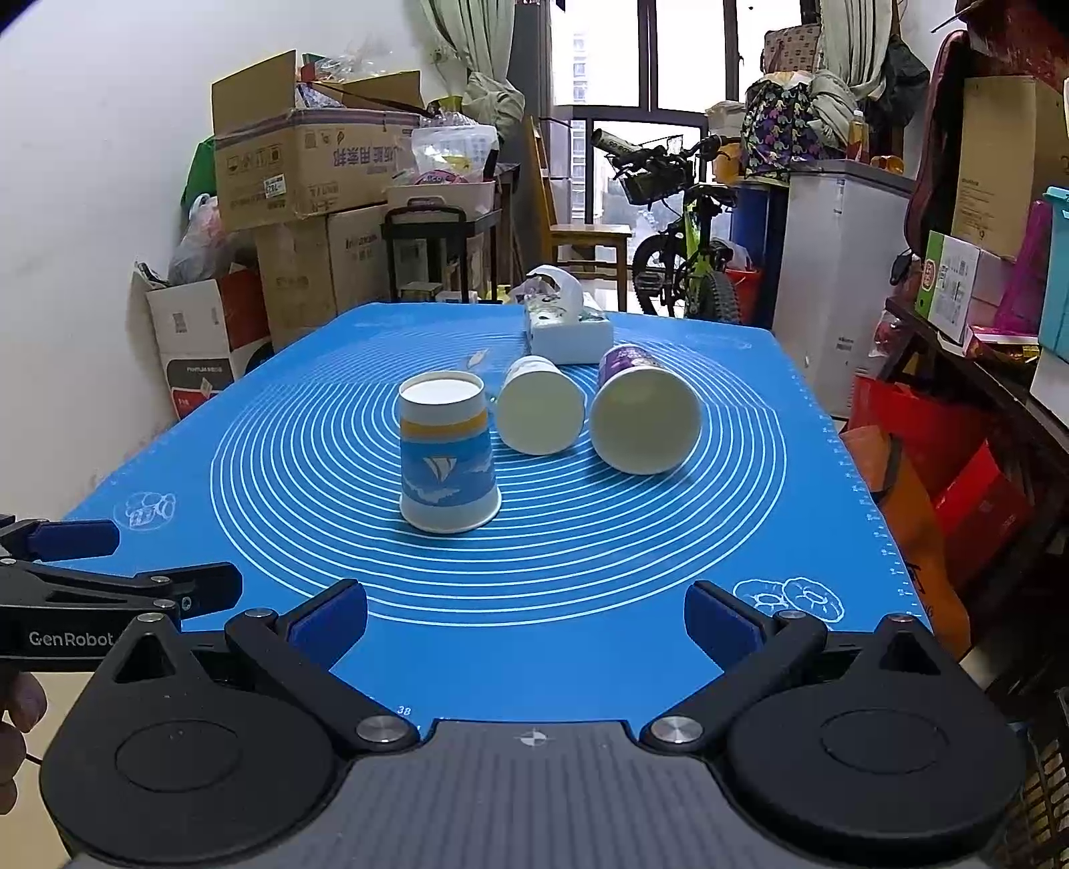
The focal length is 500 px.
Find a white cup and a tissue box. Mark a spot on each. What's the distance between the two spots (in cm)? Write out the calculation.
White cup: at (540, 408), depth ~ 37.0 cm
Tissue box: at (562, 339), depth ~ 52.3 cm
Difference across the image ~ 9.8 cm
Depth difference = 52.3 - 37.0 = 15.3 cm
Total distance = sqrt(difference across the image**2 + depth difference**2) = sqrt(9.8**2 + 15.3**2) = 18.2 cm
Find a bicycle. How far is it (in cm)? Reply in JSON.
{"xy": [636, 167], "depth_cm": 130.0}
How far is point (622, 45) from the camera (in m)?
2.212
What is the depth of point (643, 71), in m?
2.289
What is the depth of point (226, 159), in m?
0.751
